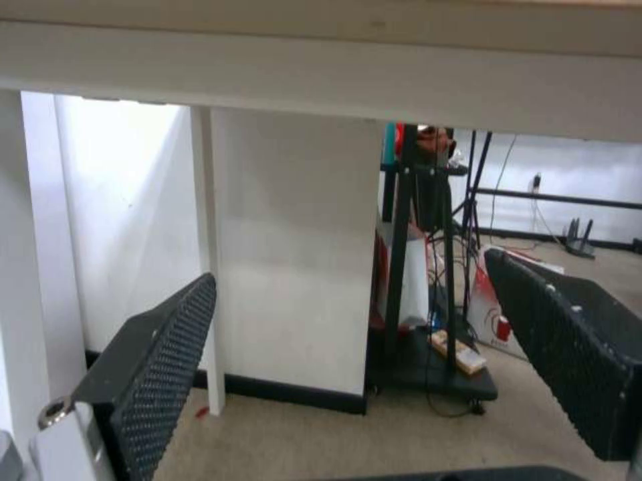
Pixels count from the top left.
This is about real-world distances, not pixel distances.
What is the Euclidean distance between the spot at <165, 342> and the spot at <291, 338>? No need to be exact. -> Looks like 887 mm.
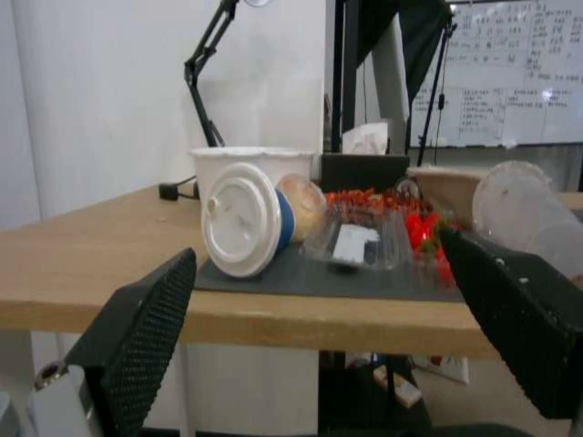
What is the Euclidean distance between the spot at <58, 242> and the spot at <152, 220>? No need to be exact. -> Looks like 139 mm.
